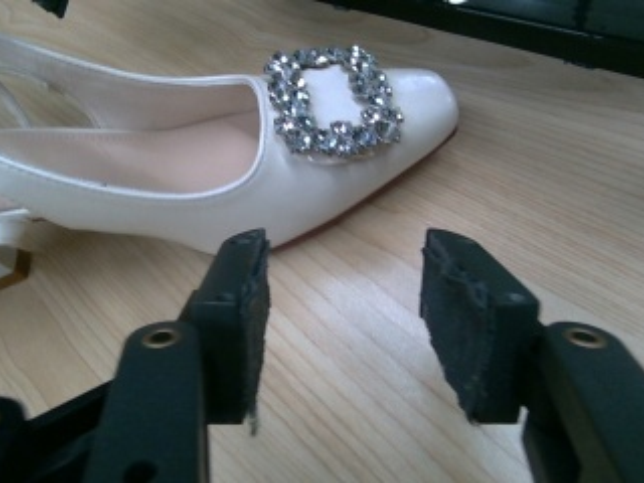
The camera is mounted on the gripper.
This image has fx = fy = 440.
- Is point <451, 33> more than 12 cm from where the picture was taken?
1: Yes
2: No
- 1
- Say which is nearer to the lens: point <556, 21> or point <405, 437>.
1: point <556, 21>
2: point <405, 437>
- 2
- Depth to point <166, 43>, please.
1: 27.4 cm
2: 58.6 cm
- 1
- Can you tell if point <490, 135> is closer to the camera than point <471, 31>?
1: No
2: Yes
- 2
- Point <556, 21> and point <490, 135>: distance?
1: 8.7 cm
2: 6.0 cm
3: 12.6 cm
4: 4.2 cm
- 2
- How far away from the viewer does point <494, 399> sit?
1: 7.5 cm
2: 3.9 cm
- 1
